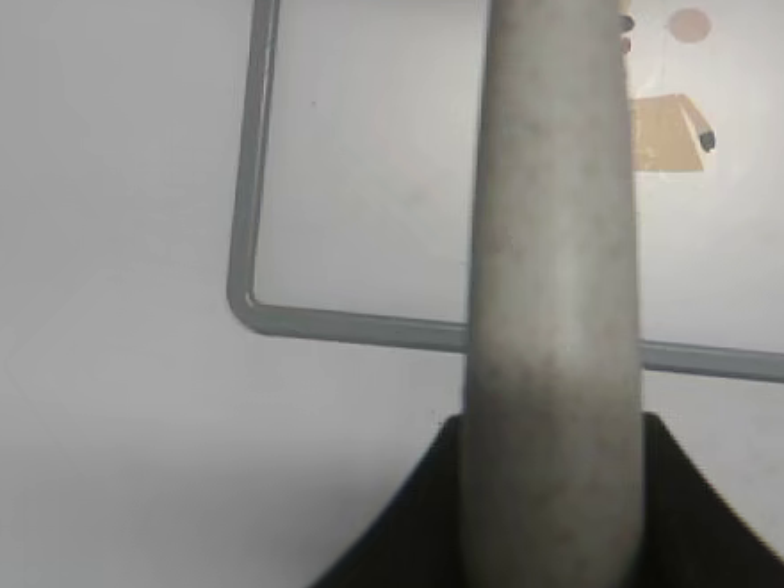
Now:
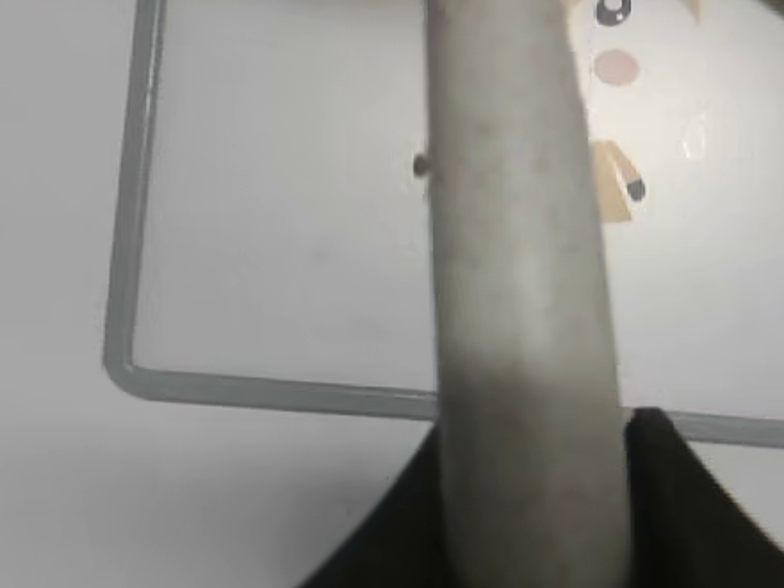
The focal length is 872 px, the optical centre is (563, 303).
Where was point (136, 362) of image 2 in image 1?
[256, 296]
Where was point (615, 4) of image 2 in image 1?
out of view
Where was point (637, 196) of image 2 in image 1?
[708, 146]
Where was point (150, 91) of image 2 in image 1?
[266, 50]
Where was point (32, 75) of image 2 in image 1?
[162, 36]
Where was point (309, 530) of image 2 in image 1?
[403, 451]
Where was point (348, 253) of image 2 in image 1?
[441, 198]
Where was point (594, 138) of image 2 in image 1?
[667, 91]
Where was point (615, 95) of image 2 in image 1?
[688, 51]
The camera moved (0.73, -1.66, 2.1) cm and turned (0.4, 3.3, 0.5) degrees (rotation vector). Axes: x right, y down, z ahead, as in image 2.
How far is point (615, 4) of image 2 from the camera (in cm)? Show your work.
Same point in image 1: out of view, so can't triangulate
Depth by eye ≈ 25.4 cm
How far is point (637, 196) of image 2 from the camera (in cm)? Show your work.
Same point in image 1: (708, 146)
Lens distortion: small
Corrected for the turn = (708, 146) rotated by (-0.4, -3.3, -0.5) degrees = (655, 152)
Parallax in y = 152 − 196 = -44 px
Pixels from centre = 152 − 303 = -151 px
Depth = (focal length × move down − pixels from centre × move ahead) ÷ parallax = (872 × (-1.66) − (-151) × 2.1) ÷ (-44) = (-1447.52 − (-317.1)) ÷ (-44) = -1130.42 ÷ (-44) = 25.7 cm
